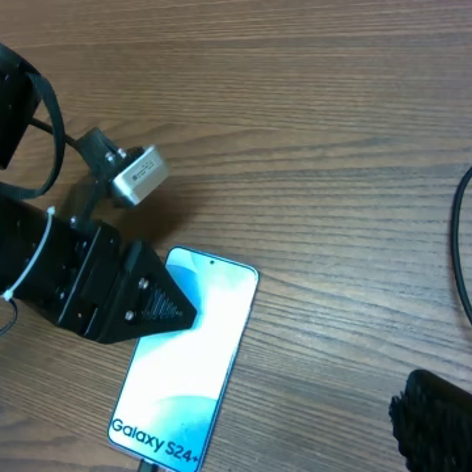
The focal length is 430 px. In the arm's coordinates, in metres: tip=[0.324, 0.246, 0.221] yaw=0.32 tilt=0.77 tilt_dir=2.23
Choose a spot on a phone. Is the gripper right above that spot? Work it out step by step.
Phone: at (182, 359)
Going straight down, the gripper lands at: (296, 369)
Error right in the image ≈ -0.083 m
Error up in the image ≈ 0.005 m
Image right, in the arm's axes = (cos(yaw), sin(yaw)) = (cos(0.32), sin(0.32)) = (0.949, 0.315)
Image up, in the arm's axes = (-sin(yaw), cos(yaw)) = (-0.315, 0.949)
Move = error right · image right + error up · image up = -0.083 · (0.949, 0.315) + 0.005 · (-0.315, 0.949) = (-0.080, -0.021) m
Goal = tip + move = (0.324, 0.246) + (-0.080, -0.021) = (0.244, 0.225) m
Distance to move = √((-0.080)² + (-0.021)²) = 0.083 m
Lined up (within 0.02 m)? 0.083 ≥ 0.02, so no
